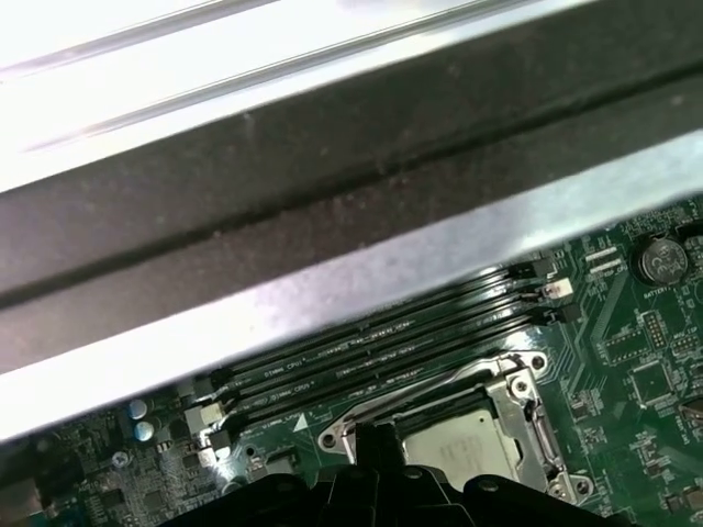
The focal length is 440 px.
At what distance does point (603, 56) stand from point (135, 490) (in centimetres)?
20.8

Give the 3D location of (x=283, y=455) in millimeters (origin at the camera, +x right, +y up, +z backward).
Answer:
(-28, -76, -177)

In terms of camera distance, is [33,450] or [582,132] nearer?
[582,132]

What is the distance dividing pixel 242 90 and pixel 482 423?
0.591 feet

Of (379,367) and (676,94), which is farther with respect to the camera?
(379,367)

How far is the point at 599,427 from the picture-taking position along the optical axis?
18.5cm

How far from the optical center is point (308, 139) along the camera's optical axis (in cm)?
3.5

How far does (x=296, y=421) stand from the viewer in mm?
179

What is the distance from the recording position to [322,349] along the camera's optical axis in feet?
0.59

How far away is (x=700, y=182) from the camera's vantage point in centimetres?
3.7

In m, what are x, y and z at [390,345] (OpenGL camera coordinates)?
(0.016, -0.032, -0.181)

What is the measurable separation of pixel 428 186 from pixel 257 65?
0.19m

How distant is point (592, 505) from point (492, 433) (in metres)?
0.06

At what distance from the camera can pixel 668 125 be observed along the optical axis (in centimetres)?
3.7

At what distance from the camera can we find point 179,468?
6.95 inches

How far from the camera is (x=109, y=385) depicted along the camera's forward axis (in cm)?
3.4

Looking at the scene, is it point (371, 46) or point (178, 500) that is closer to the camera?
point (178, 500)

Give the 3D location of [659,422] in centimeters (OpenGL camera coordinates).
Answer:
(13.3, -6.7, -18.6)

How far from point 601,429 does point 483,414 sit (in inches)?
2.19

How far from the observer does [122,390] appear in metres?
0.03

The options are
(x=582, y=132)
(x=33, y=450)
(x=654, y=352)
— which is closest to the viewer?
(x=582, y=132)

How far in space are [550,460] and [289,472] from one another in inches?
4.21

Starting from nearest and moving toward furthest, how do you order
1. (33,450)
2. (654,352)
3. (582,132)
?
1. (582,132)
2. (33,450)
3. (654,352)
